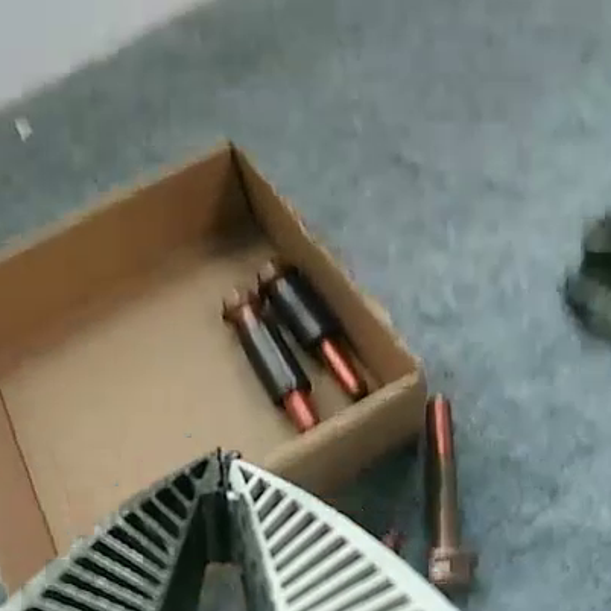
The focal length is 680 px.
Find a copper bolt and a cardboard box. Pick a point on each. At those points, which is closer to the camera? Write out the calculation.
Copper bolt: at (452, 563), depth ≈ 23.2 cm
Cardboard box: at (93, 368), depth ≈ 31.5 cm
Compare the depths: 23.2 < 31.5
Closer to the camera: copper bolt
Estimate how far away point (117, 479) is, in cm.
28.4
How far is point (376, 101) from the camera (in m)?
0.372
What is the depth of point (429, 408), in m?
0.271
